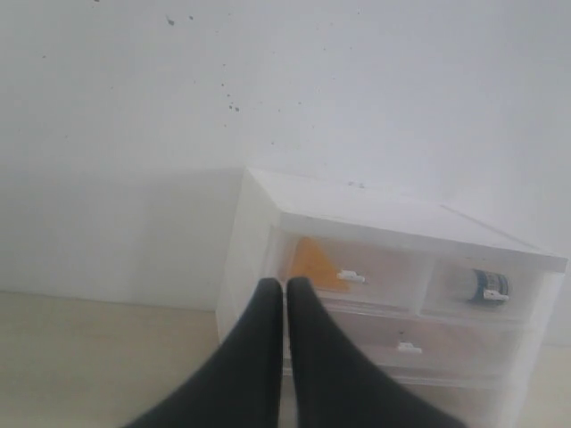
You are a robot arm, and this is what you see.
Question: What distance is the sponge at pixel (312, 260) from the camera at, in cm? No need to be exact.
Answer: roughly 44 centimeters

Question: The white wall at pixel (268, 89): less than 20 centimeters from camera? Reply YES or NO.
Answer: NO

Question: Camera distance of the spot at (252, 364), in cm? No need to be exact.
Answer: roughly 8 centimeters

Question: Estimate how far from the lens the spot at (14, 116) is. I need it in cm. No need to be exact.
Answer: roughly 56 centimeters

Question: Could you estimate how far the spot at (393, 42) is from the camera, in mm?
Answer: roughly 622 millimeters

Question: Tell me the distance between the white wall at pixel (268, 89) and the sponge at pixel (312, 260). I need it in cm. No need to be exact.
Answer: roughly 28 centimeters

